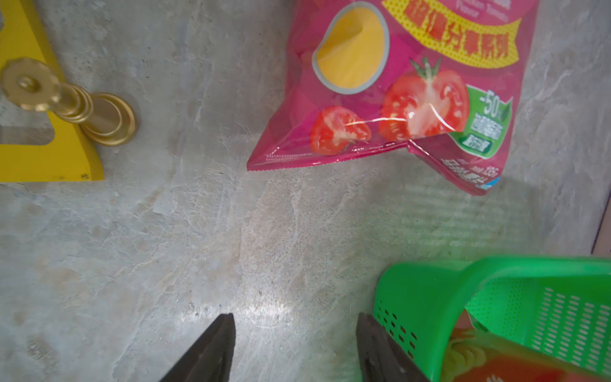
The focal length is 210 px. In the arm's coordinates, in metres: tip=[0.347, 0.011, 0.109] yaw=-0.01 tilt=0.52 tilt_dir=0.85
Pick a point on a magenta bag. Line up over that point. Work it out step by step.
Magenta bag: at (397, 82)
Where the gripper would land: (258, 252)
Gap right in the picture ~ 0.060 m
Gap up in the picture ~ 0.107 m
Picture right, in the arm's axes = (cos(yaw), sin(yaw)) = (cos(-0.01), sin(-0.01)) = (1.000, -0.010)
Picture up, in the arm's axes = (-sin(yaw), cos(yaw)) = (0.010, 1.000)
Move = gap right * picture right + gap up * picture up = 0.060 * (1.000, -0.010) + 0.107 * (0.010, 1.000) = (0.061, 0.106) m
Goal = tip + move = (0.347, 0.011) + (0.061, 0.106) = (0.408, 0.117) m
Distance to move = sqrt(0.061**2 + 0.106**2) = 0.122 m
Already lined up (within 0.02 m)? 0.122 >= 0.02, so no
